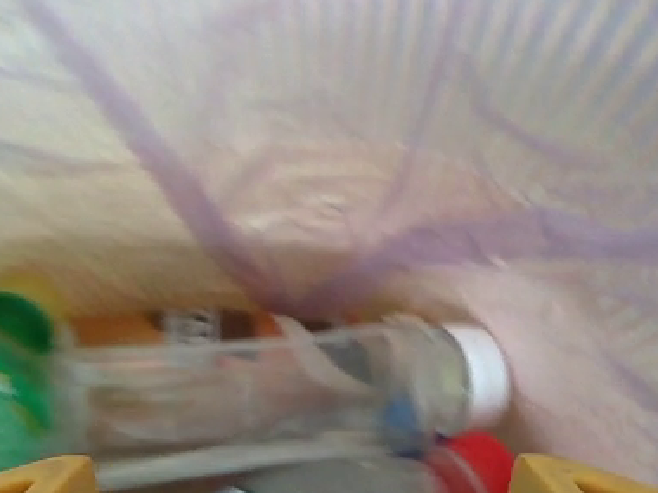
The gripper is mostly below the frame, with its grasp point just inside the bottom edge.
Would a move to the left bring the gripper in line with the bin at (442, 90)? Write 1 for yes and 0 for no.
0
At what distance from the camera does the bin at (442, 90) appear? A rough figure will do.
roughly 0.17 m
up or down in the picture so the gripper points at the bin at (442, 90)
up
